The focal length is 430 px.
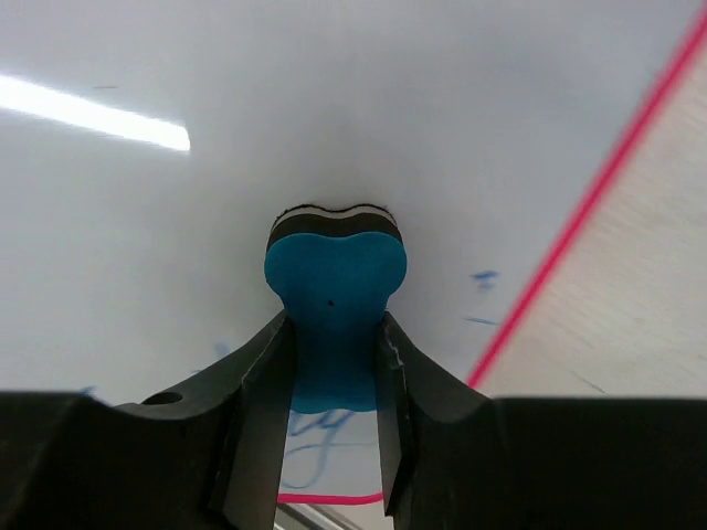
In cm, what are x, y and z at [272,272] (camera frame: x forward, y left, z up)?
(12.1, 2.3, 0.0)

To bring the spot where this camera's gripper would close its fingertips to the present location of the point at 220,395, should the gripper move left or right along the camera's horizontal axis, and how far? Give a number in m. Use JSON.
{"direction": "left", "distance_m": 0.017}

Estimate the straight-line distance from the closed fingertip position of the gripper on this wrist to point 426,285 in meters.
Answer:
0.047

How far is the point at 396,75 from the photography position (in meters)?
0.149

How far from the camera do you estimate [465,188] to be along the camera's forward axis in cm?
15.7

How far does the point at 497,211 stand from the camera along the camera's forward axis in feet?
0.516

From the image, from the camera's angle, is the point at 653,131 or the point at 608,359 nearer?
the point at 653,131

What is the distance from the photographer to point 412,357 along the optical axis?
0.329ft

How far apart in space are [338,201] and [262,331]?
0.073 metres

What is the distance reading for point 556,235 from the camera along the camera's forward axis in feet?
0.507

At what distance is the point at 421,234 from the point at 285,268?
0.068 metres

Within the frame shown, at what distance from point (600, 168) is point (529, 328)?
0.214 feet

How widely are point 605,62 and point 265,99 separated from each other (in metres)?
0.116

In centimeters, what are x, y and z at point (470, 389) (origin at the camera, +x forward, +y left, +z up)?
(8.2, -2.2, -2.2)

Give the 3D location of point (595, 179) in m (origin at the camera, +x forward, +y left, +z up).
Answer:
(0.144, -0.081, 0.031)

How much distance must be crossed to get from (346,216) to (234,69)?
83 mm

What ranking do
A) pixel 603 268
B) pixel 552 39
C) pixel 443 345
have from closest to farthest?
pixel 552 39 → pixel 603 268 → pixel 443 345

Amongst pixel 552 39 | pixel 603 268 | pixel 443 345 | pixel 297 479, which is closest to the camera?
pixel 552 39

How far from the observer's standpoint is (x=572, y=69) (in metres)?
0.134

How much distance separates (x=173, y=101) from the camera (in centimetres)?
16.9

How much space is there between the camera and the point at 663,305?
0.153 metres

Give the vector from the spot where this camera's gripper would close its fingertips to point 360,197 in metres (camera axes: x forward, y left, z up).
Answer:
(0.021, -0.009, 0.046)

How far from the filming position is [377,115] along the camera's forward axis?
0.156m

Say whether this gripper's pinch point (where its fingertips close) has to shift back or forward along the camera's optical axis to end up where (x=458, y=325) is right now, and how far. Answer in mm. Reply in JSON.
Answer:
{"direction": "forward", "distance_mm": 30}

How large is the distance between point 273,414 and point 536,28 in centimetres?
13.5

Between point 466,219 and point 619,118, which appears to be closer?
point 619,118

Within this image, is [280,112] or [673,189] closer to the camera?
[673,189]
